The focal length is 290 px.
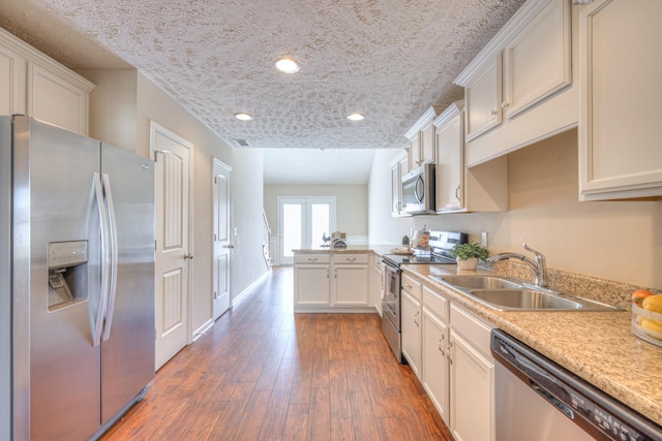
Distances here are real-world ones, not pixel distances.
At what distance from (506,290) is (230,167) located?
3634mm

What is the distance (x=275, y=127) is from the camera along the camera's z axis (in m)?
3.33

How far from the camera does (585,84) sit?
3.31ft

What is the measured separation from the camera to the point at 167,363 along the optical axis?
2506 mm

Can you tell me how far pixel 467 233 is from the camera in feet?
8.41

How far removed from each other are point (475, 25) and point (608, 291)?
148 cm

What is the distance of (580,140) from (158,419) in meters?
2.59

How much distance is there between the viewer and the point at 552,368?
0.85 m

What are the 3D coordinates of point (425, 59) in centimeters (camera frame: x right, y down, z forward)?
(63, -107, 193)

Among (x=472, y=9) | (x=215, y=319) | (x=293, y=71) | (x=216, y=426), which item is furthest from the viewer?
(x=215, y=319)

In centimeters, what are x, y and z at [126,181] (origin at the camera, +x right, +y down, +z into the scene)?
(-125, -24, 179)

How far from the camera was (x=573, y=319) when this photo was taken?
3.55ft

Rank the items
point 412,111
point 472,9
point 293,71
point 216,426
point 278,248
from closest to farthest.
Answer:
point 472,9
point 216,426
point 293,71
point 412,111
point 278,248

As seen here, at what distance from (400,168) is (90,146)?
10.4 feet

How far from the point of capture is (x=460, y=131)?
80.7 inches

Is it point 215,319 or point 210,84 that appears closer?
point 210,84

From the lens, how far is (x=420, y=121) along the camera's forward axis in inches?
109

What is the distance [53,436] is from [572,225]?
2.67 metres

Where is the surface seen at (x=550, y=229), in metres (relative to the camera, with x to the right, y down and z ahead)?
(1.23, 0.05, 1.64)

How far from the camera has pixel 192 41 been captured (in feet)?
5.74

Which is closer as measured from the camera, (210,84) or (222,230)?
(210,84)

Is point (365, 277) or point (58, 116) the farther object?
point (365, 277)

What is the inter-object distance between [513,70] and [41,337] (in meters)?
2.51
